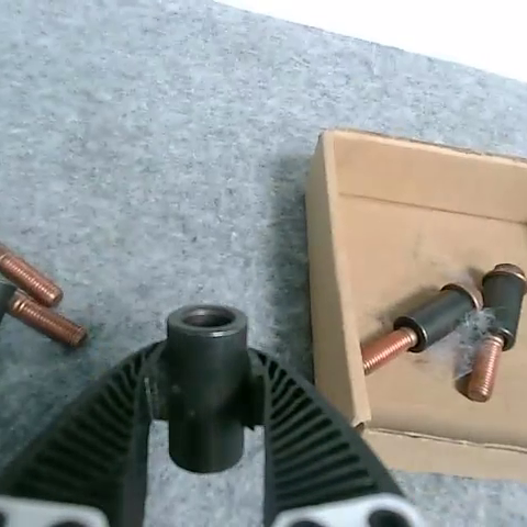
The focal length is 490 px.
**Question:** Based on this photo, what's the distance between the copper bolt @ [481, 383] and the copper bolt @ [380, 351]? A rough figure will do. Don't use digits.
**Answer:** two inches

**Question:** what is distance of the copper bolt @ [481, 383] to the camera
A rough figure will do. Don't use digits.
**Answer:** eight inches

